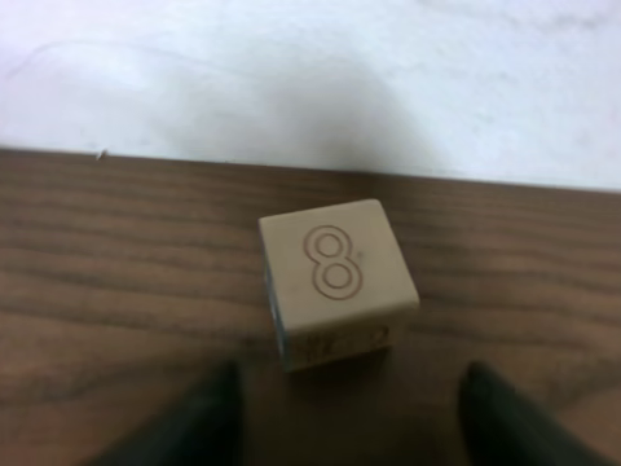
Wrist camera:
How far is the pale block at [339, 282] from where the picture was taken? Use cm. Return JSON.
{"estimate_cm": 9}
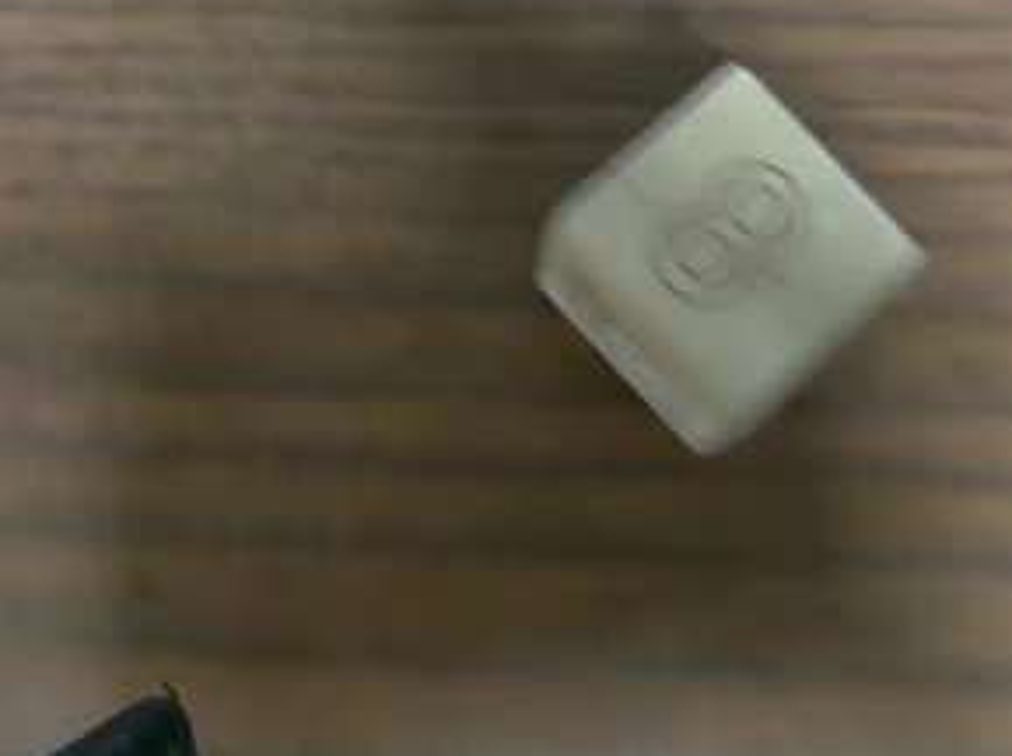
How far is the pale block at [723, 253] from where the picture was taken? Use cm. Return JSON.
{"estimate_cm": 12}
